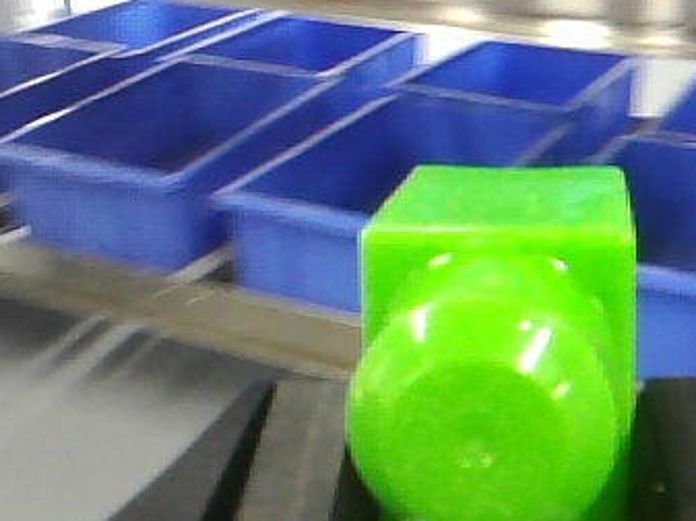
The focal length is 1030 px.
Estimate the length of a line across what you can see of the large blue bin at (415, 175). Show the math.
True size ≈ 54.0 cm
Endpoints: (238, 280), (523, 112)
Apparent size = √((523 − 238)² + (280 − 112)²) = 331 px
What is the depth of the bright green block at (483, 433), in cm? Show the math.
True size ≈ 2.8 cm
Endpoints: (350, 433), (628, 433)
Apparent size = 628 − 350 = 278 px
Distance = focal length × true size ÷ apparent size = 1030 × 2.8 ÷ 278 = 10.4 cm
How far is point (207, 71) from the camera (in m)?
2.000
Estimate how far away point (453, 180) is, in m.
0.225
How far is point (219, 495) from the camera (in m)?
0.094
